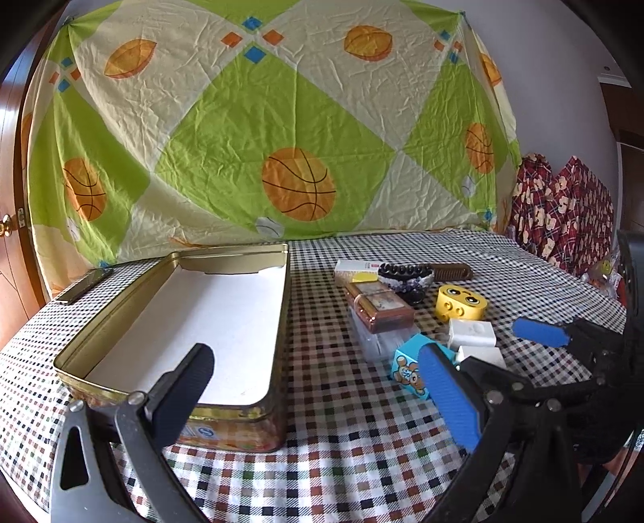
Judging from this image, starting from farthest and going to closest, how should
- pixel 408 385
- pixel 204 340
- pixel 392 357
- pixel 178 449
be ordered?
pixel 204 340, pixel 392 357, pixel 408 385, pixel 178 449

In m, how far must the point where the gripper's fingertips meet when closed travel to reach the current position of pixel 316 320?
0.135

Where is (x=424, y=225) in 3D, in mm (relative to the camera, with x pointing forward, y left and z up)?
(583, -284, 127)

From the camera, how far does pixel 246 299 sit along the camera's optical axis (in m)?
0.298

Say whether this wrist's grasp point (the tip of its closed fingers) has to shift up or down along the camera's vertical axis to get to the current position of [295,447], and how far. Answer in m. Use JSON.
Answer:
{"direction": "down", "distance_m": 0.074}

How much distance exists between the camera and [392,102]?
1.466 ft

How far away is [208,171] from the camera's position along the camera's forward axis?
427 millimetres

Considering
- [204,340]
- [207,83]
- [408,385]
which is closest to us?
[408,385]

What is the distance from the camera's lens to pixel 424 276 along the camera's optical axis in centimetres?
27.0

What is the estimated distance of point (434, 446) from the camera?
115 millimetres

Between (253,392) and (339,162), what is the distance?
18.22 inches

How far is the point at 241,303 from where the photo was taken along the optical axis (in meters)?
0.289

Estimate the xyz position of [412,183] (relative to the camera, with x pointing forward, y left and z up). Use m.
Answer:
(0.532, -0.235, 0.222)

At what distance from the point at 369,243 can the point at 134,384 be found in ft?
1.586

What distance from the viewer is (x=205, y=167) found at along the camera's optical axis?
421 millimetres

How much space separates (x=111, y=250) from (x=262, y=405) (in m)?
0.548

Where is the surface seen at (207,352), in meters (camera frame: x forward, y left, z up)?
(0.099, 0.048, -0.034)

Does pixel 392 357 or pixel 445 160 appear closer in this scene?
pixel 392 357

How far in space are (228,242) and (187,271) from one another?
176 millimetres

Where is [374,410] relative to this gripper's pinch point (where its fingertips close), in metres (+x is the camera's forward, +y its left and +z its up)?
(0.021, -0.042, -0.061)

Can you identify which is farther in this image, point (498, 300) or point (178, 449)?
point (498, 300)

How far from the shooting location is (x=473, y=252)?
0.452m

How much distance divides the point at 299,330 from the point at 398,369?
11.2 cm

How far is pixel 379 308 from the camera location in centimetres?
19.9

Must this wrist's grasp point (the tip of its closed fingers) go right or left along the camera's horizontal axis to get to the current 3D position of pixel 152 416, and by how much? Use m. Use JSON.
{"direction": "left", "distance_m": 0.051}

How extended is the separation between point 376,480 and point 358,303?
149 millimetres

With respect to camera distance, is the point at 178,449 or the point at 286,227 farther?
the point at 286,227
